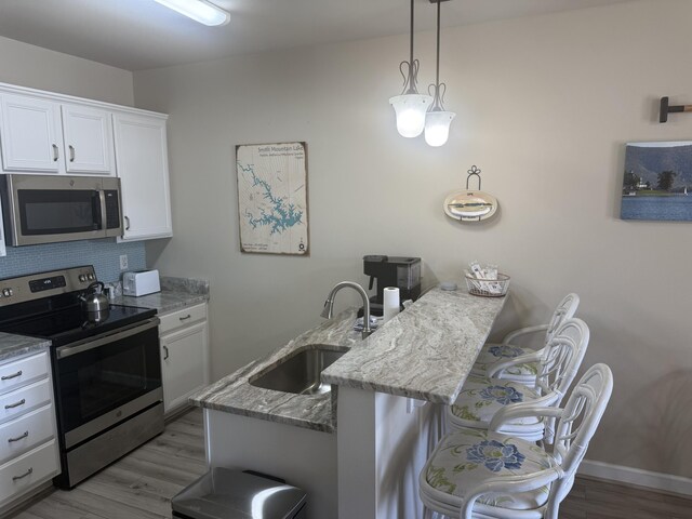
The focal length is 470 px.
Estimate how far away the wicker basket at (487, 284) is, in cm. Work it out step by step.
Endpoints: (466, 286), (509, 285)
Physical span ≈ 23.4 cm
Span in pixels = sqrt((509 - 466)^2 + (286 - 285)^2) = 43 px
Depth = focal length * physical span / span in pixels = 470 * 23.4 / 43 = 255.8 cm
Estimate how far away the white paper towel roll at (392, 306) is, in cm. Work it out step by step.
Endpoints: (387, 286), (387, 321)
Physical span ≈ 16.3 cm
Span in pixels = 321 - 286 = 35 px
Depth = focal length * physical span / span in pixels = 470 * 16.3 / 35 = 218.9 cm
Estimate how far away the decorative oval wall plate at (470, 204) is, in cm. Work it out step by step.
Endpoints: (443, 206), (498, 206)
Physical span ≈ 32.1 cm
Span in pixels = 498 - 443 = 55 px
Depth = focal length * physical span / span in pixels = 470 * 32.1 / 55 = 274.3 cm
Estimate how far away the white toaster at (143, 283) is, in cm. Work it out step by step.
Endpoints: (121, 283), (160, 283)
Physical span ≈ 28.9 cm
Span in pixels = 160 - 121 = 39 px
Depth = focal length * physical span / span in pixels = 470 * 28.9 / 39 = 348.3 cm
